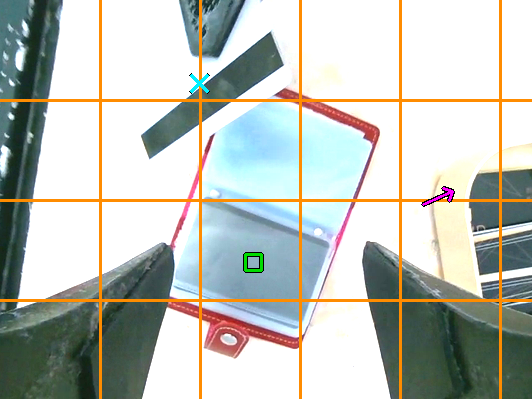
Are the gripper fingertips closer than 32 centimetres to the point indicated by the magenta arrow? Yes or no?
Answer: yes
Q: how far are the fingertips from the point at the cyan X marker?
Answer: Approximately 7.3 centimetres.
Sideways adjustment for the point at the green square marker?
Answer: About 1.1 centimetres left, I think.
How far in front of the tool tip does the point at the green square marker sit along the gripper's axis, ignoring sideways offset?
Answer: The point at the green square marker: 3.6 centimetres.
